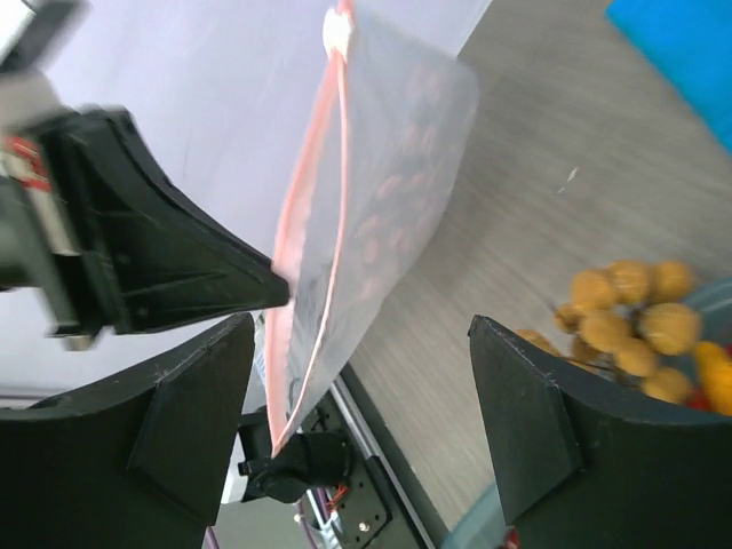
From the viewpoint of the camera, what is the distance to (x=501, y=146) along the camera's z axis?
18.69 inches

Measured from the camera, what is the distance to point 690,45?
1.117ft

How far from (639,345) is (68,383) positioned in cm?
77.1

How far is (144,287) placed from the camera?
211 millimetres

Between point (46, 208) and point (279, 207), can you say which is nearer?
point (46, 208)

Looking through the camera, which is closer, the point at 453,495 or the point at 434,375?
the point at 453,495

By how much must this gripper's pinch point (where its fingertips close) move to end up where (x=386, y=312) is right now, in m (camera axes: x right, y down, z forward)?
(0.025, 0.029, 0.399)

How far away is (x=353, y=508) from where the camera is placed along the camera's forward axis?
506mm

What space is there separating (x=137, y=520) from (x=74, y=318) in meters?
0.15

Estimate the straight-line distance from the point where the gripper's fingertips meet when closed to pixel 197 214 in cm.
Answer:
12.2

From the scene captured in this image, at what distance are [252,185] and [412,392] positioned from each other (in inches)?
13.99

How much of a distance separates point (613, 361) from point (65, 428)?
0.26 metres

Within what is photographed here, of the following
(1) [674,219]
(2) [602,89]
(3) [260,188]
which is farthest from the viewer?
(3) [260,188]

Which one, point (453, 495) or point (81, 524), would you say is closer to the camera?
point (81, 524)

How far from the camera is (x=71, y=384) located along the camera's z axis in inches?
27.26

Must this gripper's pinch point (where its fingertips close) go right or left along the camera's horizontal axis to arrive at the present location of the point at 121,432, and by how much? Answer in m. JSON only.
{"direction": "left", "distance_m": 0.037}

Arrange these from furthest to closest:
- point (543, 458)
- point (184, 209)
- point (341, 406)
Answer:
point (341, 406) → point (184, 209) → point (543, 458)

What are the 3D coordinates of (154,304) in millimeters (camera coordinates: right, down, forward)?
(-103, 15, 216)

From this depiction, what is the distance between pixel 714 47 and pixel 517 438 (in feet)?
1.24

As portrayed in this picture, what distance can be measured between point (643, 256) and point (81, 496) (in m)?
0.39

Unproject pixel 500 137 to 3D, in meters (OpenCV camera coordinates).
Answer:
(0.142, -0.146, 0.479)

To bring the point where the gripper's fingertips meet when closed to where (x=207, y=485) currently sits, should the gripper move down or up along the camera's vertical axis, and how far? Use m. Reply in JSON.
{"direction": "down", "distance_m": 0.034}

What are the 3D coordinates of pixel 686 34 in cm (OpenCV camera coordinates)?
(24.7, -18.5, 34.3)

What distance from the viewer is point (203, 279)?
0.22 m

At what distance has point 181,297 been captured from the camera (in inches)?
8.60

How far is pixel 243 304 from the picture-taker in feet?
0.75

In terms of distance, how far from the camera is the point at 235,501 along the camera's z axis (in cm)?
44.0
